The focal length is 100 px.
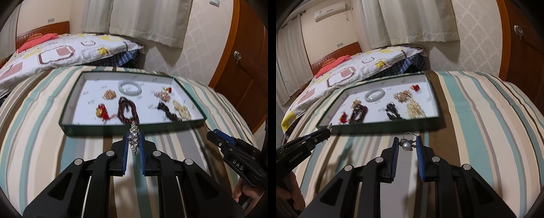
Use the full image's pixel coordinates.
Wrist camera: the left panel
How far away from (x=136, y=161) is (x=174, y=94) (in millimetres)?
262

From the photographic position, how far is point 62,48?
503mm

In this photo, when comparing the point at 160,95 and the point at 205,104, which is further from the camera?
the point at 205,104

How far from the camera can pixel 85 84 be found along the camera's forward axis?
28.9cm

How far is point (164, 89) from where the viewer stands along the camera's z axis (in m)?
0.345

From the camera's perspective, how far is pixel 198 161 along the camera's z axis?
0.166m

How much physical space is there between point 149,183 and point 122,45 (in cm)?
89.3

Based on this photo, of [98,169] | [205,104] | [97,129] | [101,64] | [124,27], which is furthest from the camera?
[124,27]

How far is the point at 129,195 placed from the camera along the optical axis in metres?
0.111

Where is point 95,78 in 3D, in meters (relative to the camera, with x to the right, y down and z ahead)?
(-0.126, -0.097, 0.310)

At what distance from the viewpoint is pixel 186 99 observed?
304 mm

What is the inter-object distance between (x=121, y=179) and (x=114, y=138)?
7.7cm

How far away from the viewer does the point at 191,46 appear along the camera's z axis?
25.62 inches

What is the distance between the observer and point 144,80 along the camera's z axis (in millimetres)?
352

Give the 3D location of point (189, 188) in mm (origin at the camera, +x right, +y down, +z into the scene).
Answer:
(32, 47, 40)

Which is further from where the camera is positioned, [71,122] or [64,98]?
[64,98]

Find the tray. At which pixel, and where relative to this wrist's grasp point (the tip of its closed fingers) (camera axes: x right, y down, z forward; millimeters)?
(100, 129), offset (-57, 2, 36)

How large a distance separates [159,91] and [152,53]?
0.763m
